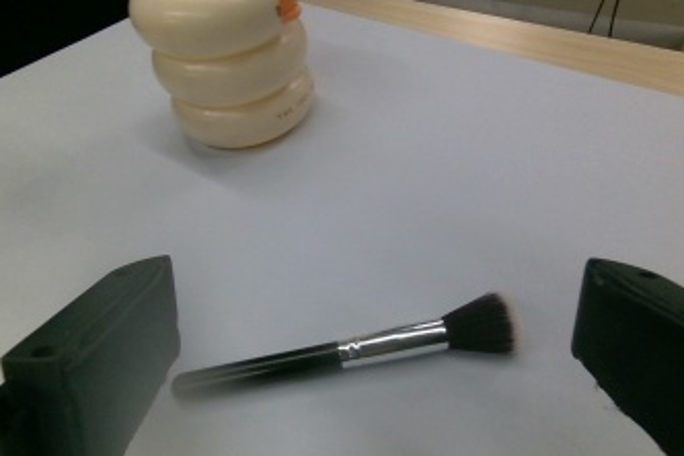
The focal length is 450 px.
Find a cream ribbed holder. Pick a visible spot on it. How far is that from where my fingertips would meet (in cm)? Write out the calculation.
Where the fingertips would meet: pixel (369, 272), depth ≈ 11.2 cm
Cream ribbed holder: pixel (231, 46), depth ≈ 24.9 cm
Forward = object depth − fingertip depth = 24.9 − 11.2 = 13.7 cm
Right of the fingertips ≈ -6.6 cm
Down from the fingertips ≈ -11.8 cm
Total distance = √(forward² + right² + down²) = √(13.7² + (-6.6)² + (-11.8)²) = 19.2 cm
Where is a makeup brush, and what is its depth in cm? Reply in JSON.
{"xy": [475, 329], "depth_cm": 18.5}
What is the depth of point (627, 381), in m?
0.079
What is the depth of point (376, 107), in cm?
32.0
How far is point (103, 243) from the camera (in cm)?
26.3
